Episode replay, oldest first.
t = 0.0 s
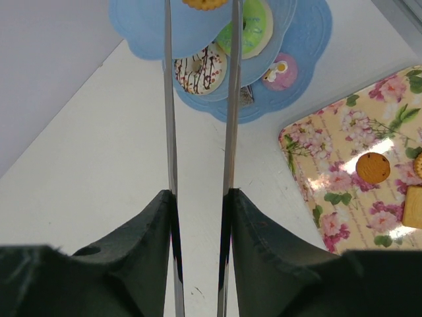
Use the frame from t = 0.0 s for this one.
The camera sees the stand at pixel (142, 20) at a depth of 0.278m.
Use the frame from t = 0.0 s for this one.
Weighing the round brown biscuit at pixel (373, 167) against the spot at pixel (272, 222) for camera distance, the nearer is the spot at pixel (272, 222).
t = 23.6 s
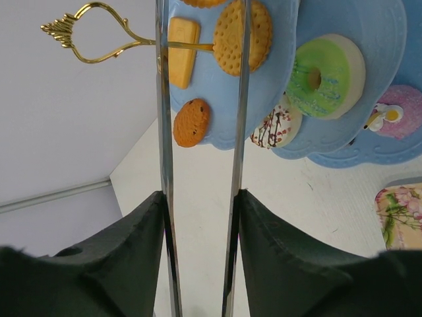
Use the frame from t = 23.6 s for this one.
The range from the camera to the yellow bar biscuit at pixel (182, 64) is 0.244m.
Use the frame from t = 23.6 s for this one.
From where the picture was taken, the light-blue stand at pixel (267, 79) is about 0.180m away.
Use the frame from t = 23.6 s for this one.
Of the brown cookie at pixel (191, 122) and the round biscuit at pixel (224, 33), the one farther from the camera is the brown cookie.
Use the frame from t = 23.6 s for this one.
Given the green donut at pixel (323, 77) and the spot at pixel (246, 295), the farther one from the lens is the spot at pixel (246, 295).
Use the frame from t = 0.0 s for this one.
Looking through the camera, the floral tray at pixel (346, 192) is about 0.417m away.
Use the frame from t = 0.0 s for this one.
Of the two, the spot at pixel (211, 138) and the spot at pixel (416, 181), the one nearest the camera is the spot at pixel (416, 181).
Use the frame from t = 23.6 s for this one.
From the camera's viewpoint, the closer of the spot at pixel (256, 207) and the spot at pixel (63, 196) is the spot at pixel (256, 207).
